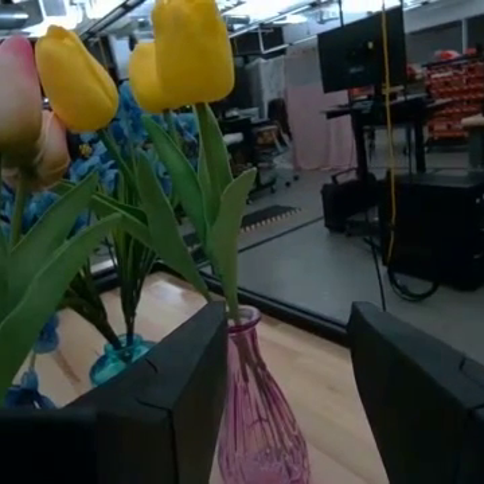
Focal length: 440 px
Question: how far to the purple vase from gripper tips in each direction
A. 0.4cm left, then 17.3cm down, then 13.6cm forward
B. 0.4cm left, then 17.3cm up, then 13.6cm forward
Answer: A

